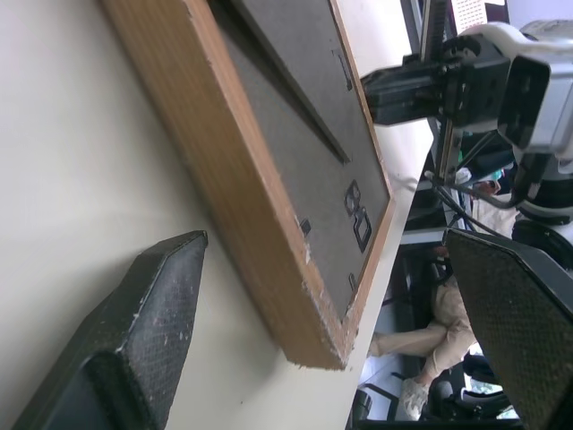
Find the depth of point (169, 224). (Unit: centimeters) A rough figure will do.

10 cm

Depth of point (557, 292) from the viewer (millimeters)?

61 mm

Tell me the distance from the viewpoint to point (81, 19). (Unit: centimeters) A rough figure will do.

9 cm

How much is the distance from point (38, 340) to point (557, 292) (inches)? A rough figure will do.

4 in

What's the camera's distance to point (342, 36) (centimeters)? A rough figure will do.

19 cm

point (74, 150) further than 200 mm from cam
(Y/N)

N

